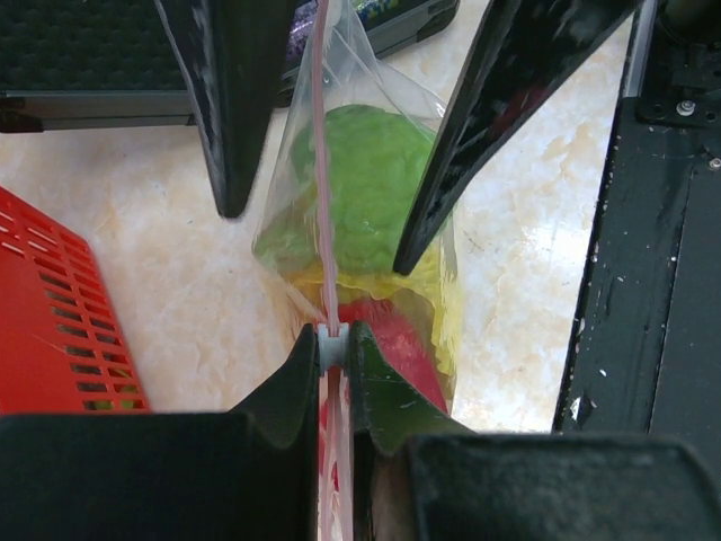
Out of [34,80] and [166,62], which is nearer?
[34,80]

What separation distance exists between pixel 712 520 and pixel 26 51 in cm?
47.8

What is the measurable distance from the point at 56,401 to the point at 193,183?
0.814ft

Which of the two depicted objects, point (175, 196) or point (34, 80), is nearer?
point (34, 80)

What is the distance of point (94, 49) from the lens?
0.40 meters

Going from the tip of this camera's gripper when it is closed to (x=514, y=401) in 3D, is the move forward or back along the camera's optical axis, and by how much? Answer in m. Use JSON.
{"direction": "forward", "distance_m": 0.253}

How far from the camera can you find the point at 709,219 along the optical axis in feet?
1.32

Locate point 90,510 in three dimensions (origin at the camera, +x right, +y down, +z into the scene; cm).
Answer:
(-1.7, 1.5, 2.9)

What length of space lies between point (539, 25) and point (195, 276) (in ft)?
1.41

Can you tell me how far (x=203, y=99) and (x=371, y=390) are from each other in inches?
2.75

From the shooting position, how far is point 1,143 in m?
0.53

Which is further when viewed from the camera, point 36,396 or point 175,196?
point 175,196

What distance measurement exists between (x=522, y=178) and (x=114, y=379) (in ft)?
1.28

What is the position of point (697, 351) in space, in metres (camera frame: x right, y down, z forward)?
(0.261, 0.062, 0.385)

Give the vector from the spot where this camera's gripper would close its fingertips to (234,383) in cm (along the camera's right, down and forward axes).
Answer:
(-10.7, 8.3, 28.5)

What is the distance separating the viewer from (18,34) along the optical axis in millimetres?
369

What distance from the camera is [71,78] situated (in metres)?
0.38

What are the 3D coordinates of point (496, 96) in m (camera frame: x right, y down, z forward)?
(0.024, -0.031, 0.086)

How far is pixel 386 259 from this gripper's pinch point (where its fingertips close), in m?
0.06

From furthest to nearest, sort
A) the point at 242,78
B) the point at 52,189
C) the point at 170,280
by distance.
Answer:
the point at 52,189
the point at 170,280
the point at 242,78

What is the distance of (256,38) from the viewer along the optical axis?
10.6 centimetres

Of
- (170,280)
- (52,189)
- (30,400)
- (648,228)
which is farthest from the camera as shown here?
(52,189)

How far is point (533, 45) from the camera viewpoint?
0.259ft

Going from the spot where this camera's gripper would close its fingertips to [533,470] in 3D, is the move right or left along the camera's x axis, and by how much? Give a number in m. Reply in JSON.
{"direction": "right", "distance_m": 0.018}

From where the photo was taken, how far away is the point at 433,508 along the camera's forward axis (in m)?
0.03

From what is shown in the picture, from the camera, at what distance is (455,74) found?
0.47 metres

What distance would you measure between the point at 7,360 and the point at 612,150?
48.5cm
